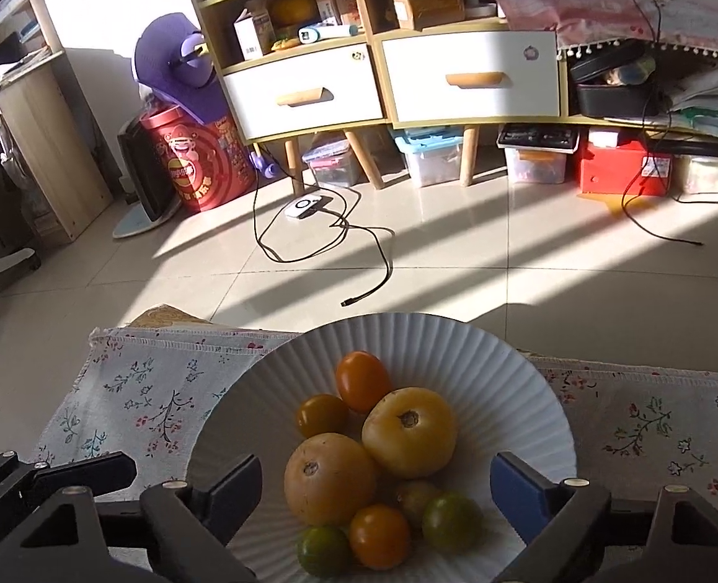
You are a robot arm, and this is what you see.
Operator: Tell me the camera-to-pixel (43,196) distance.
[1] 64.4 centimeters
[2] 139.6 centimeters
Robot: [2]
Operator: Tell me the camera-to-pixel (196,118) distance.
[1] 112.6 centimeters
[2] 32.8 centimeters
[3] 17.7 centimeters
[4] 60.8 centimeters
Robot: [1]
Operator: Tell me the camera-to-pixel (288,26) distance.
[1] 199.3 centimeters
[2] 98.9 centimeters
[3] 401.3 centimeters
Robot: [2]
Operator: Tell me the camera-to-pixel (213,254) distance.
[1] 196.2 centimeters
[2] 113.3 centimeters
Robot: [2]
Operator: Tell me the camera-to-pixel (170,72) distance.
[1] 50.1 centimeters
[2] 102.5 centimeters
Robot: [2]
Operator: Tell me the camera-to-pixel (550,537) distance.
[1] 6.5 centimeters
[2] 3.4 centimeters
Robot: [1]
